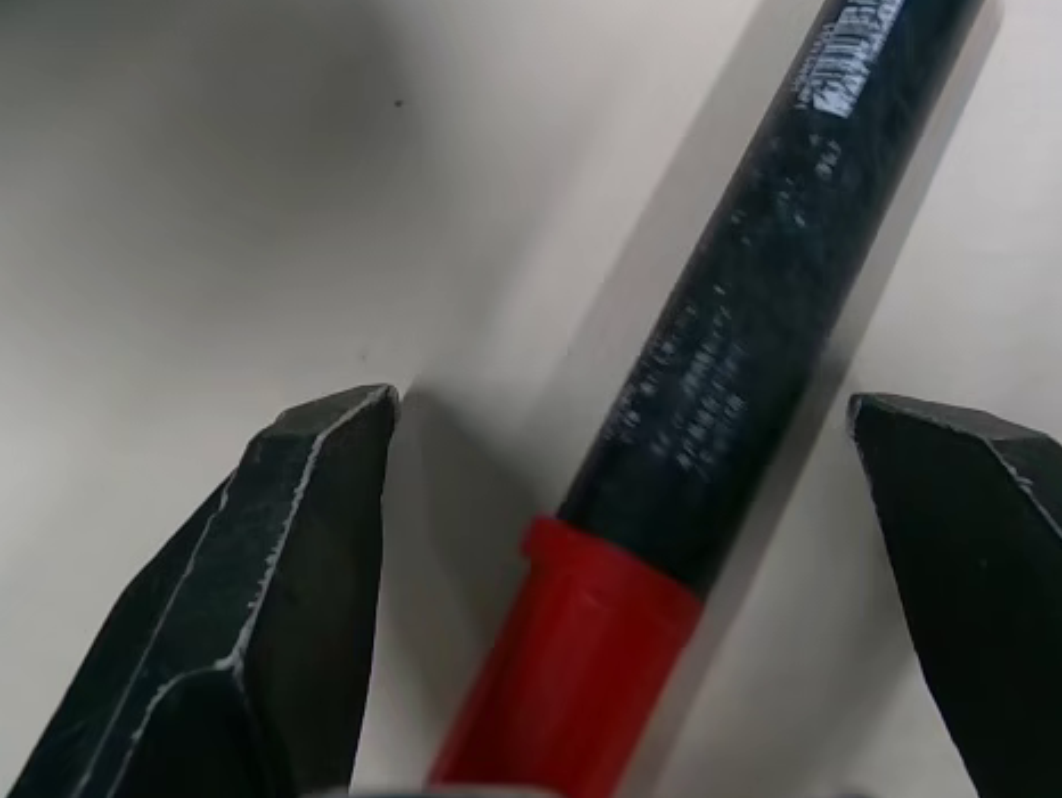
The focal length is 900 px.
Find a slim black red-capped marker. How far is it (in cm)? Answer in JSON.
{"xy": [636, 546], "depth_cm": 8.6}
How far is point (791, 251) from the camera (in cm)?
9.8
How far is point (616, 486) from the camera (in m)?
0.09
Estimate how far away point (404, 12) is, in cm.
12.8
